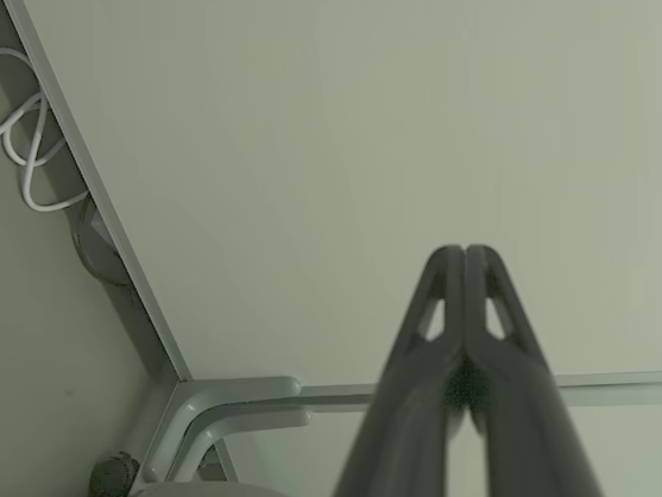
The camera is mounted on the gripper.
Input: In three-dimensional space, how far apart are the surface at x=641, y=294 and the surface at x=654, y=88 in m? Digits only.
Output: 0.295
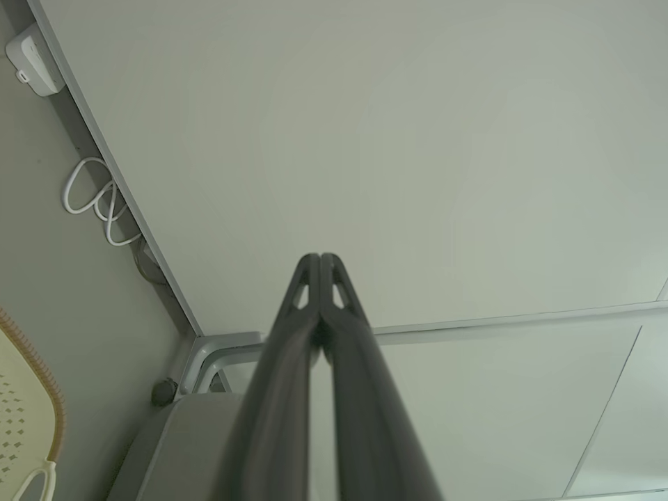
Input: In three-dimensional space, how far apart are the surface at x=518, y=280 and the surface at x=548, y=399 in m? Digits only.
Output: 0.520
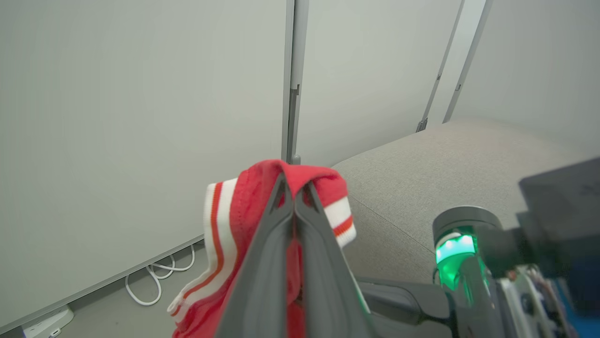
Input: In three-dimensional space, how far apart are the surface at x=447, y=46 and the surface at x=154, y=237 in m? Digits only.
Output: 1.593
